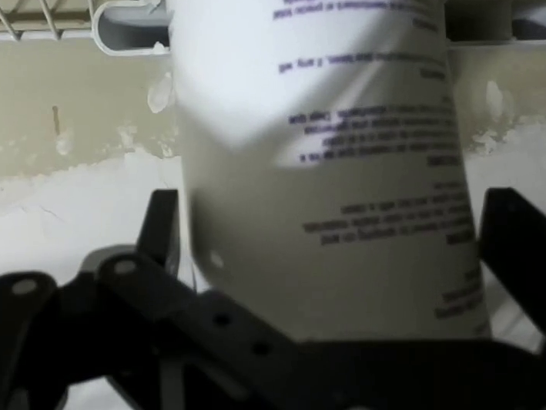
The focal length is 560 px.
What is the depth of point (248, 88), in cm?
13.8
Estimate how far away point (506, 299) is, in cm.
42.7
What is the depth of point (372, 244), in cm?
13.0
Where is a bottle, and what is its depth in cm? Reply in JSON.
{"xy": [332, 227], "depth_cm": 13.1}
